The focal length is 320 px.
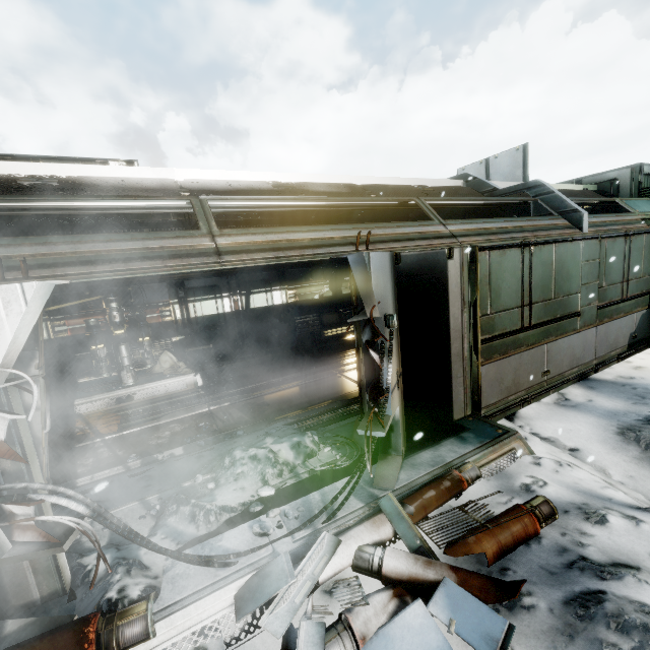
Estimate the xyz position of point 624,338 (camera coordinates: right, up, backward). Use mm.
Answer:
(6773, -310, -7359)

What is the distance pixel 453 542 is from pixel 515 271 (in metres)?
4.09

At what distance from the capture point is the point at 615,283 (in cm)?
689

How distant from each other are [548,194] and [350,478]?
7318 millimetres

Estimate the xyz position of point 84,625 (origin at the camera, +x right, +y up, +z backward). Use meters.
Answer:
(-1.77, -2.22, -2.40)

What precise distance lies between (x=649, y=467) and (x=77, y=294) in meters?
12.8

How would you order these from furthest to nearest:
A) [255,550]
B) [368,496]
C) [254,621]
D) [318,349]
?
[318,349], [368,496], [255,550], [254,621]

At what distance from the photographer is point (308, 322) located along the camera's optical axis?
13.1 m

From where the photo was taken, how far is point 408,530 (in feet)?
10.6

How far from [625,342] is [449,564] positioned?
752 cm

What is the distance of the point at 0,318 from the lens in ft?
6.53

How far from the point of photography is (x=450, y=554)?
2918 mm

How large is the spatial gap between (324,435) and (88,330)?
23.1 ft

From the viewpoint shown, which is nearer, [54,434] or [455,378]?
[455,378]

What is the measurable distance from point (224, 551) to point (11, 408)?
224cm

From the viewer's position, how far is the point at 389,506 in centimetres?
340

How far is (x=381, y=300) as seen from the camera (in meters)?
3.37

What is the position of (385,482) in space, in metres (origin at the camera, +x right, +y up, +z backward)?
(0.70, -1.84, -3.78)

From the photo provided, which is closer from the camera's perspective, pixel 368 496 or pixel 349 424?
pixel 368 496

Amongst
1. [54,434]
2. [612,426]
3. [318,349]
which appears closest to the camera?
[612,426]

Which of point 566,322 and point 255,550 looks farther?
point 566,322

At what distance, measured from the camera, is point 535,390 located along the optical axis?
5883 millimetres

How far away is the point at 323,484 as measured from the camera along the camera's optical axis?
3979mm
